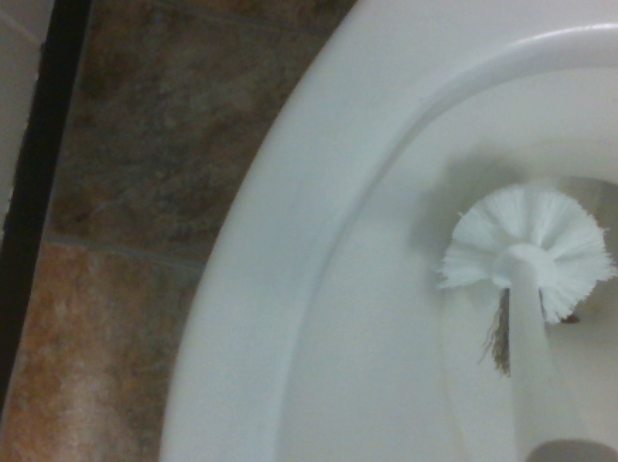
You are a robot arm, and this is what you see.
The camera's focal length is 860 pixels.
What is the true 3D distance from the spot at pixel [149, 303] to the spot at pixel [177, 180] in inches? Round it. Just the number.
4

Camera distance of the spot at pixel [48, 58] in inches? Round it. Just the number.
26

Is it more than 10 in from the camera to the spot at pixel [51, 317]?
yes

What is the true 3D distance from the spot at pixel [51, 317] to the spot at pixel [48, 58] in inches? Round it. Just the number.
8

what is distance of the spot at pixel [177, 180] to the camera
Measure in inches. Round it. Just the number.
25

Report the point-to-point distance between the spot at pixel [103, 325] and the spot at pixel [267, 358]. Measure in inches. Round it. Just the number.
15

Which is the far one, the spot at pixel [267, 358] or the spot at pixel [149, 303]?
spot at pixel [149, 303]

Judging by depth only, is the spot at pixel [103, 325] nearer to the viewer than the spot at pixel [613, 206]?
no

